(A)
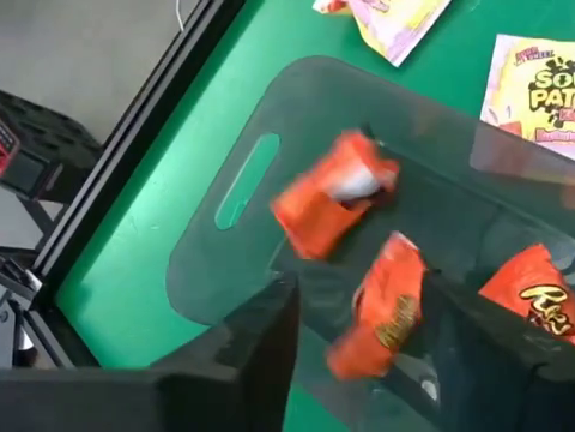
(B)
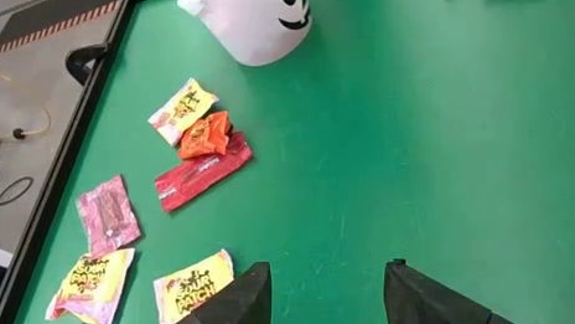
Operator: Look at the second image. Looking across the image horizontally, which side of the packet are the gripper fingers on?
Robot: right
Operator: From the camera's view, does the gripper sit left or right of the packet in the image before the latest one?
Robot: left
